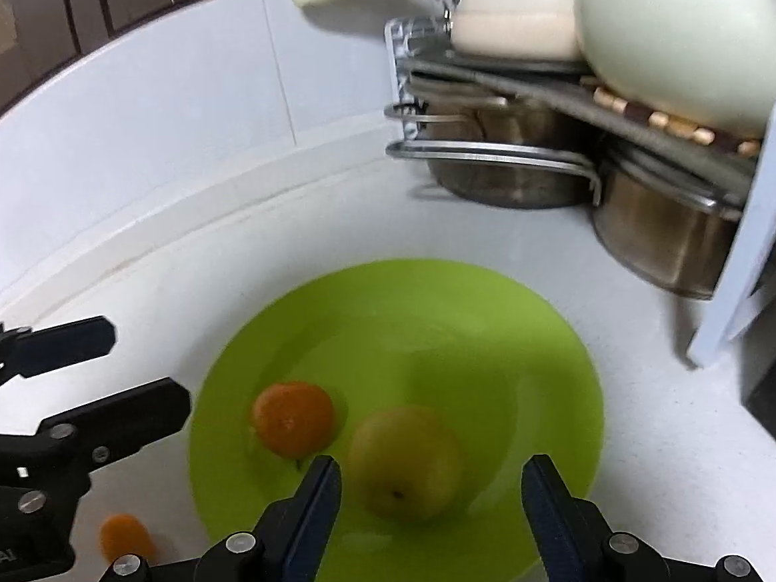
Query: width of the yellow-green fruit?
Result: From the image, the width of the yellow-green fruit is estimated at 48 mm.
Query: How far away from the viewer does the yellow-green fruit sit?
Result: From the lens, the yellow-green fruit is about 151 mm away.
